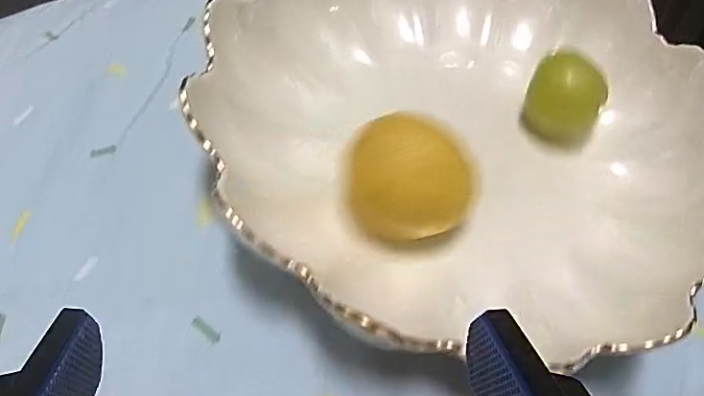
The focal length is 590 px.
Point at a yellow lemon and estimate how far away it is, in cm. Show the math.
Location: (410, 171)
Edges: (410, 113), (410, 242)
Size in the image = 242 − 113 = 129 px
Real size ≈ 5.6 cm
Depth = focal length × real size / size in the image = 590 × 5.6 / 129 = 25.6 cm
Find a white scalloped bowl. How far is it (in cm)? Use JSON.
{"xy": [602, 240], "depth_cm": 26.8}
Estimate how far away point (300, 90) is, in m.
0.320
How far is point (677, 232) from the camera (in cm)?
24.2
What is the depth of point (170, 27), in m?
0.375
